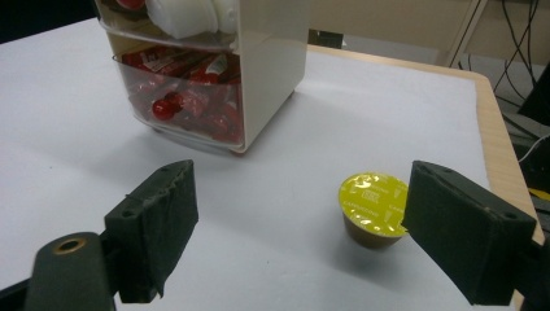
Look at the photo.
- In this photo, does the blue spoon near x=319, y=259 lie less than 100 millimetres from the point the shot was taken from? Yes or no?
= Blue spoon not visible.
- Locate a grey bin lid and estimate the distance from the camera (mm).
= Not in view.
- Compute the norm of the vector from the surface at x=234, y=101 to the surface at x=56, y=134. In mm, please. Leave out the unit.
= 208
